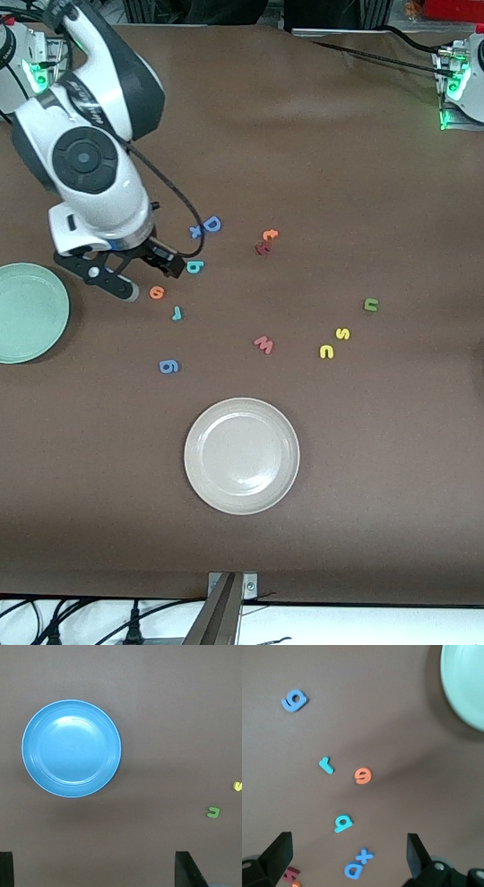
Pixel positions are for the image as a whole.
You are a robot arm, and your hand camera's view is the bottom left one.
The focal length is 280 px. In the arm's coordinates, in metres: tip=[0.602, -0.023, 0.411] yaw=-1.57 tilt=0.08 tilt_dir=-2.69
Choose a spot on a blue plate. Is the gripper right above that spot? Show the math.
Blue plate: at (72, 749)
Going straight down, the gripper lands at: (100, 752)
Offset right in the image ≈ -0.057 m
Offset up in the image ≈ 0.006 m
Image right, in the arm's axes = (cos(yaw), sin(yaw)) = (cos(-1.57), sin(-1.57)) = (0.001, -1.000)
Image up, in the arm's axes = (-sin(yaw), cos(yaw)) = (1.000, 0.001)
Move = offset right · image right + offset up · image up = -0.057 · (0.001, -1.000) + 0.006 · (1.000, 0.001) = (0.006, 0.057) m
Target = tip + move = (0.602, -0.023) + (0.006, 0.057) = (0.608, 0.034) m
Length of the move = √(0.006² + 0.057²) = 0.057 m
Lined up (within 0.02 m)? 0.057 ≥ 0.02, so no
